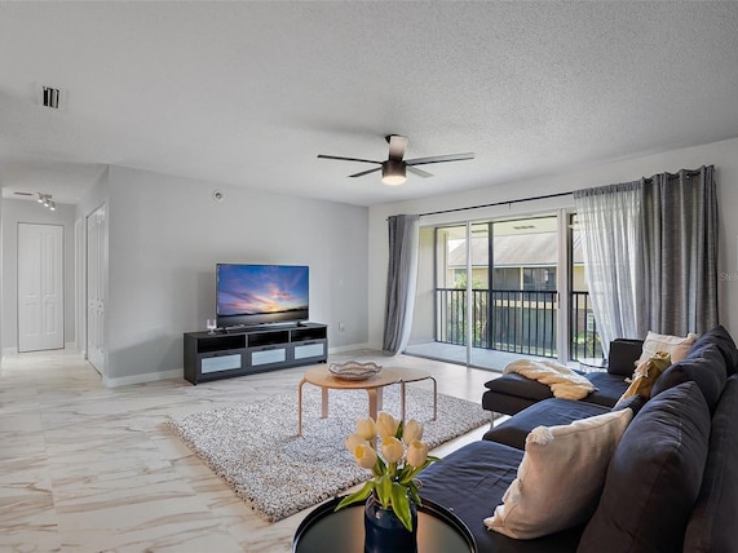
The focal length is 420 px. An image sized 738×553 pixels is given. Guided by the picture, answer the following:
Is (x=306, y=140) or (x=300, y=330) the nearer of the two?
(x=306, y=140)

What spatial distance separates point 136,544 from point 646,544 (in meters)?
1.99

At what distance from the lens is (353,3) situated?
1.84 metres

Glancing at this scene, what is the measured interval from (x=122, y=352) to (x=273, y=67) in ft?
11.9

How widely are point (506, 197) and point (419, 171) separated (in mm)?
2117

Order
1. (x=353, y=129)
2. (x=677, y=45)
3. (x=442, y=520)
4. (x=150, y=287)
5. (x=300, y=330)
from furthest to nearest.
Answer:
(x=300, y=330)
(x=150, y=287)
(x=353, y=129)
(x=677, y=45)
(x=442, y=520)

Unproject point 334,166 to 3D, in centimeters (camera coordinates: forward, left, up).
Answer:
(439, 38, 117)

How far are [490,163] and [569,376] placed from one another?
2.34 m

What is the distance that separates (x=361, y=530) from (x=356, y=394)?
3002mm

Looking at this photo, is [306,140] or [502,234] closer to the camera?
[306,140]

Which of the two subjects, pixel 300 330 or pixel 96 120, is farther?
pixel 300 330

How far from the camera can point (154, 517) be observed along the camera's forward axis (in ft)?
6.73

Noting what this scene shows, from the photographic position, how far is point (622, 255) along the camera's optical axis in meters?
4.24

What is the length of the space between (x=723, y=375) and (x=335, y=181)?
13.5 ft

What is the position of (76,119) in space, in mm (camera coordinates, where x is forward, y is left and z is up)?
(3111, 2250, 1209)

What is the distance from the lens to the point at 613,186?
427cm

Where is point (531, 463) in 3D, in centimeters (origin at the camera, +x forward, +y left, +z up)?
(121, -46, -53)

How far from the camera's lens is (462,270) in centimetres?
702

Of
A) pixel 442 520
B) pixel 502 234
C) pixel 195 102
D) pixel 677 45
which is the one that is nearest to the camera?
pixel 442 520

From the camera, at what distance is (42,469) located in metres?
2.52

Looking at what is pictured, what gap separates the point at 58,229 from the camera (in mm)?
6572

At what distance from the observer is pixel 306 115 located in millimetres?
3056

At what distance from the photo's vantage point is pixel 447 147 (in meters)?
3.84
